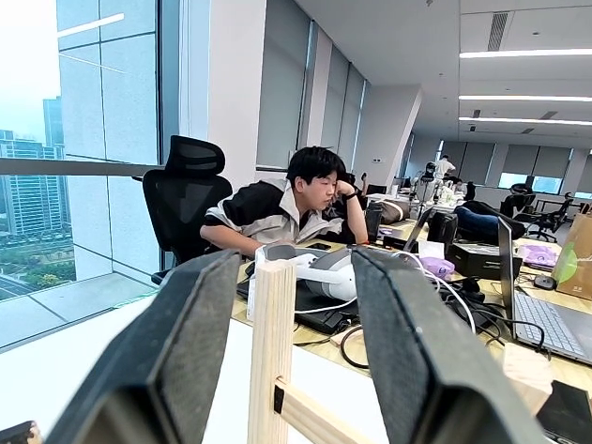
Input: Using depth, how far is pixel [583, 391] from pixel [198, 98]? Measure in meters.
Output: 1.751 m
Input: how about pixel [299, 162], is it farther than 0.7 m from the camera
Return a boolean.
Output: true
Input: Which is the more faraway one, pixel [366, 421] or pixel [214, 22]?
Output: pixel [214, 22]
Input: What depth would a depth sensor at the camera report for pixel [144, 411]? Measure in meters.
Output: 0.051 m
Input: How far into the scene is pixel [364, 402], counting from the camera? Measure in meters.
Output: 0.395 m
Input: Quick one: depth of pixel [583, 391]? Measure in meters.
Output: 0.451 m
